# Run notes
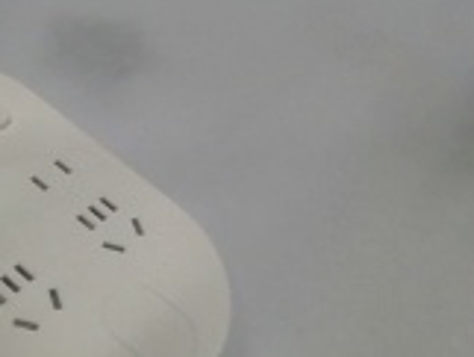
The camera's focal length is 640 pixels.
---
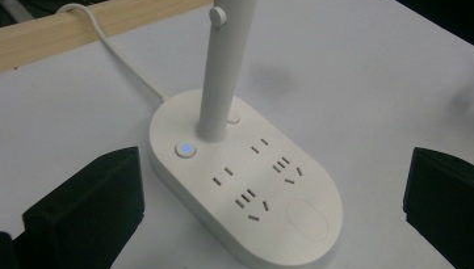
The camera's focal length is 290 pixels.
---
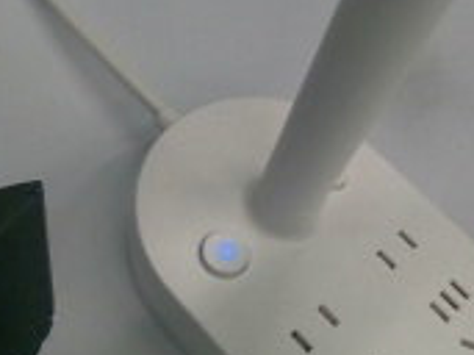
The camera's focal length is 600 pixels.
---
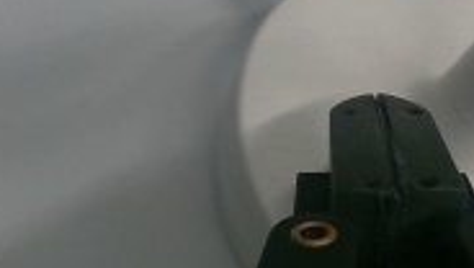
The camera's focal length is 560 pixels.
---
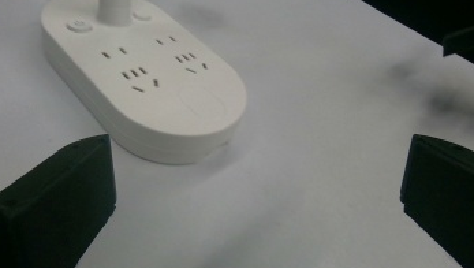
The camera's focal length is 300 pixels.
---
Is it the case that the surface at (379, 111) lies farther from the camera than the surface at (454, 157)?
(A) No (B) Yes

(B) Yes

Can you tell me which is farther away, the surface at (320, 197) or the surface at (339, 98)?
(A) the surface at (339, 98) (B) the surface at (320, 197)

(A) the surface at (339, 98)

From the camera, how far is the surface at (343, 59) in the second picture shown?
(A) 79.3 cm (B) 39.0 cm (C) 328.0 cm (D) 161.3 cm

(B) 39.0 cm

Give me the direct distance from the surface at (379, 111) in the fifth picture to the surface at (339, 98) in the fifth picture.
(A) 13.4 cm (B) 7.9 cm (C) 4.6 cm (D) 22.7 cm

(C) 4.6 cm

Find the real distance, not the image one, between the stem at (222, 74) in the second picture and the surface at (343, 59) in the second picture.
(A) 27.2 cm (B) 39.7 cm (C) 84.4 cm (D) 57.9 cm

(A) 27.2 cm

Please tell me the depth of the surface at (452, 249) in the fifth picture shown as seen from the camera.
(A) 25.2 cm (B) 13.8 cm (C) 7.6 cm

(C) 7.6 cm

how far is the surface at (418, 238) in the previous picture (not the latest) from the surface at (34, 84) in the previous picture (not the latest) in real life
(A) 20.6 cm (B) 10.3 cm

(B) 10.3 cm

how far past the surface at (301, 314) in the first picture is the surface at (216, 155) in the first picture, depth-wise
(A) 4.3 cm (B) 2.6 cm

(A) 4.3 cm

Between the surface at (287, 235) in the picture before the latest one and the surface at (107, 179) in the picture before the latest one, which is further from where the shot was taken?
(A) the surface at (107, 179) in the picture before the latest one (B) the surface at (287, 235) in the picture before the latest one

(A) the surface at (107, 179) in the picture before the latest one

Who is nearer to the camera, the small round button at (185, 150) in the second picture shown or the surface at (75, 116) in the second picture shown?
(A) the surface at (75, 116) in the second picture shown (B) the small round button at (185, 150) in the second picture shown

(B) the small round button at (185, 150) in the second picture shown

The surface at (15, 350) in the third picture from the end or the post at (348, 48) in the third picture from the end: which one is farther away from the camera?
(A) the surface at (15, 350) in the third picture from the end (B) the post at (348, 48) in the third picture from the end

(B) the post at (348, 48) in the third picture from the end

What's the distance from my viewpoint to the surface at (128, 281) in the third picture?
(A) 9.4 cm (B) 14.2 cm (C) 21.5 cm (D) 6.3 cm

(C) 21.5 cm

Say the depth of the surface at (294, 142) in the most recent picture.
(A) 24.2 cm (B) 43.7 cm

(A) 24.2 cm

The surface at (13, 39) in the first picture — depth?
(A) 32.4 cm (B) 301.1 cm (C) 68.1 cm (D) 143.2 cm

(A) 32.4 cm

